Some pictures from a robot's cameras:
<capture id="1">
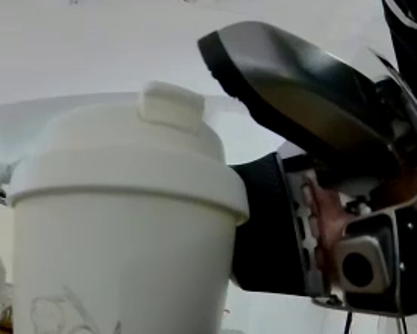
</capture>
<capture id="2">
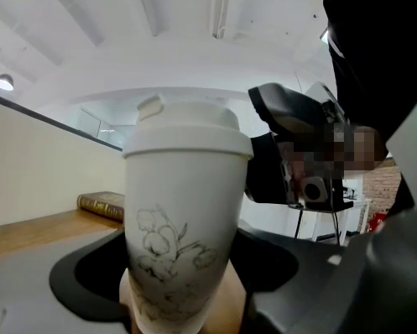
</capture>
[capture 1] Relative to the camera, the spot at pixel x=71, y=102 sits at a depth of 182.7 cm.
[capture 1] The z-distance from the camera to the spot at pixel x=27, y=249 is 4.6 cm.
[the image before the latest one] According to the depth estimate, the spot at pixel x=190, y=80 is 199.1 cm from the camera.
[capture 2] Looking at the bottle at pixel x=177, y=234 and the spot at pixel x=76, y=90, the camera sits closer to the bottle at pixel x=177, y=234.
